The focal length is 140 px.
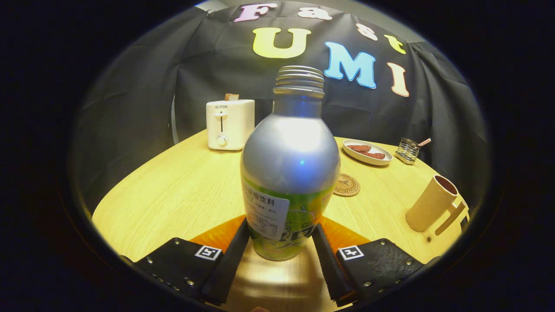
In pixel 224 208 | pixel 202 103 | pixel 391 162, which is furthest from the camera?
pixel 202 103

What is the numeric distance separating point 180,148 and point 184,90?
50.3 cm

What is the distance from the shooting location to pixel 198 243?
7.6cm

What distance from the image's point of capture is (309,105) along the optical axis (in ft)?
0.236

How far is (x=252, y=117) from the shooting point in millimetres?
433

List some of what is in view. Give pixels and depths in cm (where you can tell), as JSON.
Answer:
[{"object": "tan cup", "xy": [431, 203]}, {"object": "bottle", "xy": [289, 173], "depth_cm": 6.9}, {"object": "small wire holder", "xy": [407, 150]}, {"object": "round cork coaster", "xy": [347, 186], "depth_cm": 27.2}, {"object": "oval plate", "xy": [367, 153]}, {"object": "wooden table", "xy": [173, 195], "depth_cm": 19.9}]

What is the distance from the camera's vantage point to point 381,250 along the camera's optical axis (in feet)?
0.185

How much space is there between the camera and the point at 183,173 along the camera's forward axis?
267 mm

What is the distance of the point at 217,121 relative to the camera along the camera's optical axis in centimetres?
32.2

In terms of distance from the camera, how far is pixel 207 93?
60.6 cm

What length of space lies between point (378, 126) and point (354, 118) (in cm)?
20.0

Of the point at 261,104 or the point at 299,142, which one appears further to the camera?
the point at 261,104

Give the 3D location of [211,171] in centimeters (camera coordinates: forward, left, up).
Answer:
(29.0, 15.8, -2.5)

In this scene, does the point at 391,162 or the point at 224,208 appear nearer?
the point at 224,208

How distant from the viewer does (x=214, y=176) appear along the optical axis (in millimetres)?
274

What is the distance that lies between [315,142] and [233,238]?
102mm

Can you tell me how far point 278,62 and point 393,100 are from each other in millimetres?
772

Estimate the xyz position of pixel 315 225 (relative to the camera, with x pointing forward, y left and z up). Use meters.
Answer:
(0.102, -0.027, -0.059)
